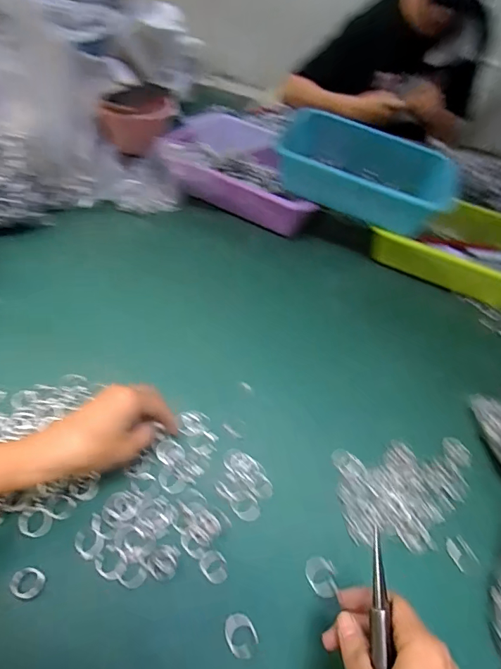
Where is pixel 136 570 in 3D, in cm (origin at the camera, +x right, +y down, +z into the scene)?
(-9.4, 19.4, 32.2)

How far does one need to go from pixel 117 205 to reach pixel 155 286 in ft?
0.57

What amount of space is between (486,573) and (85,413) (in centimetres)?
37.8

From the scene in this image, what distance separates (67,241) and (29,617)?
50.2cm

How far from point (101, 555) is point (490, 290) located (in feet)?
1.98

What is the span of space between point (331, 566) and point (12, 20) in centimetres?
105.2

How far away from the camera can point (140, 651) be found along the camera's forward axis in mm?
291

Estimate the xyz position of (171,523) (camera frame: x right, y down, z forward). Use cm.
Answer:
(-7.0, 16.8, 34.9)

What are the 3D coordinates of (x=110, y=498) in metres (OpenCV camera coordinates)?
(-0.126, 0.148, 0.355)

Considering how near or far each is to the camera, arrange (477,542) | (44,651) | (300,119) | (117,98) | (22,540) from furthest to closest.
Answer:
(117,98) → (300,119) → (477,542) → (22,540) → (44,651)

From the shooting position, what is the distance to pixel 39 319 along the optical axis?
534mm

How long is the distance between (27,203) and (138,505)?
476 millimetres

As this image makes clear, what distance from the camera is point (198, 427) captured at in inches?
16.42

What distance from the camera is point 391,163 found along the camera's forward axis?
2.193 ft

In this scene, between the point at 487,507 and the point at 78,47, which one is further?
the point at 78,47

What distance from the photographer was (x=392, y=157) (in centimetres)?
65.9

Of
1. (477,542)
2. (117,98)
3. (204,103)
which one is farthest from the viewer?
(204,103)

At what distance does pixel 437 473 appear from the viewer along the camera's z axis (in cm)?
40.7

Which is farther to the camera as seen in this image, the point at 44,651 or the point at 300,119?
the point at 300,119

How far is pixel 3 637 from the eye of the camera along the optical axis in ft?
0.96

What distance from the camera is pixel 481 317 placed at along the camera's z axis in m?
0.59

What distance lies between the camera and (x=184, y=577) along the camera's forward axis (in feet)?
1.06
